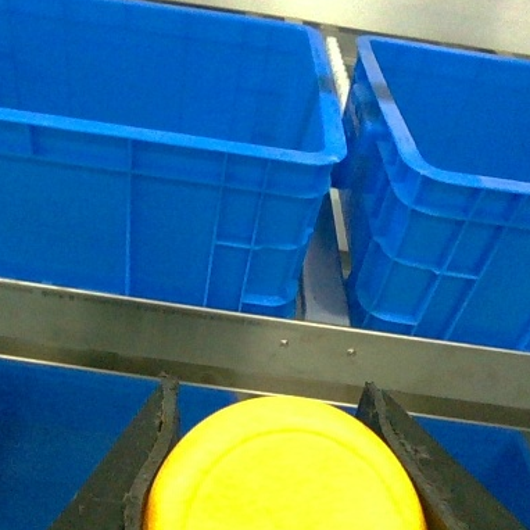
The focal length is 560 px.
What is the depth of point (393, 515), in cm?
7.2
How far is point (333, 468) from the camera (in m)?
0.074
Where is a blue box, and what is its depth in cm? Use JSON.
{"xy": [447, 185], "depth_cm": 35.4}
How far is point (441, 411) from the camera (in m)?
0.449
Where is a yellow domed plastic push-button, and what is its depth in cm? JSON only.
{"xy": [280, 500], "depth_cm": 7.1}
